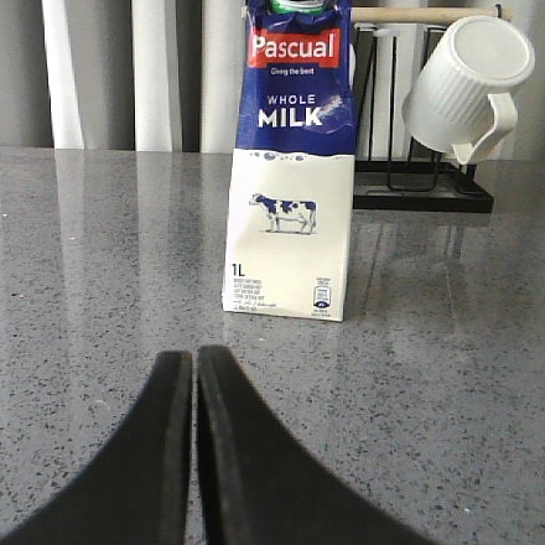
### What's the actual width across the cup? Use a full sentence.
Side to side, the width of the cup is about 8.5 cm.

